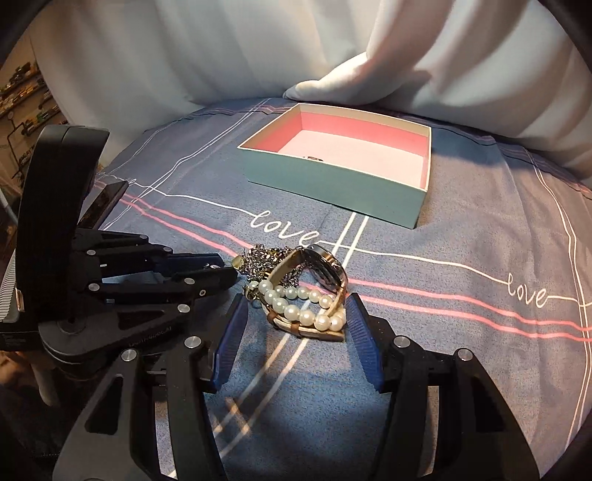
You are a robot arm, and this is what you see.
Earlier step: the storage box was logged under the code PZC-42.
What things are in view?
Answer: Jewellery, an open box, patterned fabric, a pale curtain, black robot parts
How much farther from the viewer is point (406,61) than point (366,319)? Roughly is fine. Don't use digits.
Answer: Thirteen centimetres
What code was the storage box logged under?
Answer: It was logged under the code PZC-42.
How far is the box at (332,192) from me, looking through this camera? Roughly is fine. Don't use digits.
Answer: Twenty-two centimetres
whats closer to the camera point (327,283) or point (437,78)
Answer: Point (327,283)
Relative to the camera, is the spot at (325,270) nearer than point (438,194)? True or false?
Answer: True
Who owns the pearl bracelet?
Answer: I can't tell who owns it from the photo.
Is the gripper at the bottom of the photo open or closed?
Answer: The gripper is open, with a gap between its two fingers.
